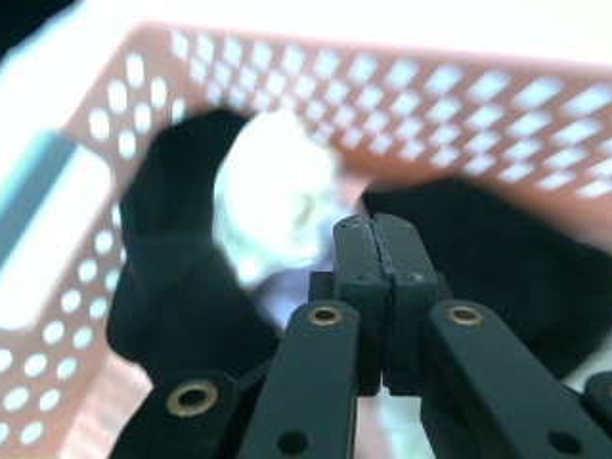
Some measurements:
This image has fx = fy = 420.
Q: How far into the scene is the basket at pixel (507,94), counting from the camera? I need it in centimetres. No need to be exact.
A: Close to 13 cm.
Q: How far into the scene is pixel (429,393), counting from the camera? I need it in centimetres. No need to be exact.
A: Close to 8 cm.
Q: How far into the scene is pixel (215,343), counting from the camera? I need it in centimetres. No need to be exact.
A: Close to 17 cm.
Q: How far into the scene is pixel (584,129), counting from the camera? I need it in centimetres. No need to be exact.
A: Close to 13 cm.
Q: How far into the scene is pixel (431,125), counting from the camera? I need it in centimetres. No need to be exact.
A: Close to 16 cm.
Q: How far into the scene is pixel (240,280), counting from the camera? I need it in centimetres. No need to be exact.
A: Close to 17 cm.
